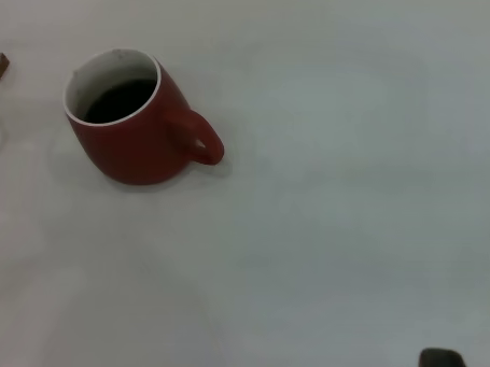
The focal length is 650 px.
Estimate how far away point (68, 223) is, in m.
0.557
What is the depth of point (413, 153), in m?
0.559
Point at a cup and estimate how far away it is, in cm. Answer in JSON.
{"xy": [126, 144], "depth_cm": 51.2}
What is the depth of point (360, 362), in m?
0.476
